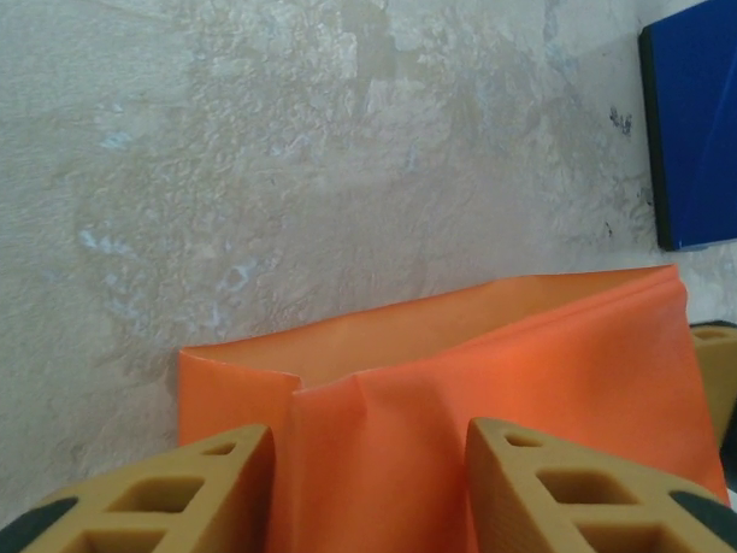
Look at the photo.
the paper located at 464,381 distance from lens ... 9.4 cm
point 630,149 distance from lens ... 29.3 cm
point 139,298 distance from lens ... 11.0 cm
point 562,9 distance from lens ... 25.0 cm
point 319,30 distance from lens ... 14.8 cm
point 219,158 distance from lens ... 12.5 cm
